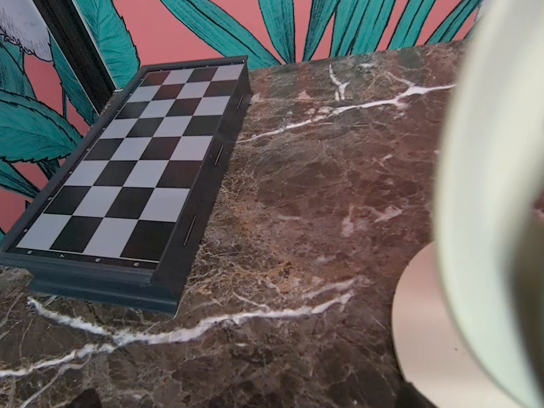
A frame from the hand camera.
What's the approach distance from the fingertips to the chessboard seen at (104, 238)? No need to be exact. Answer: 0.11 metres
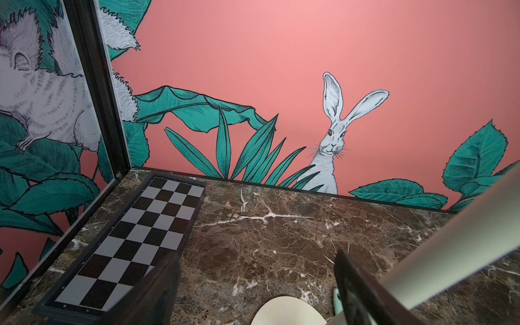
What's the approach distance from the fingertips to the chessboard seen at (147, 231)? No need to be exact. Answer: 0.15 metres
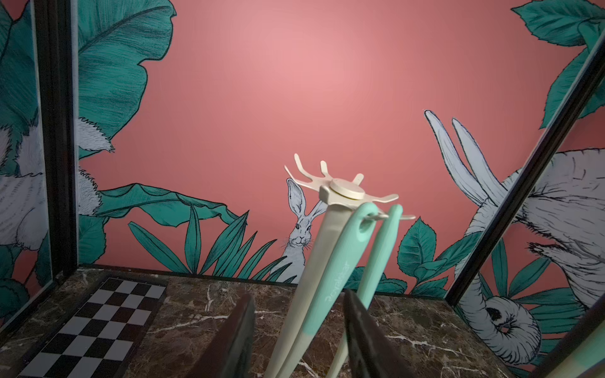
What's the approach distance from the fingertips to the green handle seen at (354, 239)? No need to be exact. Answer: 0.04 metres
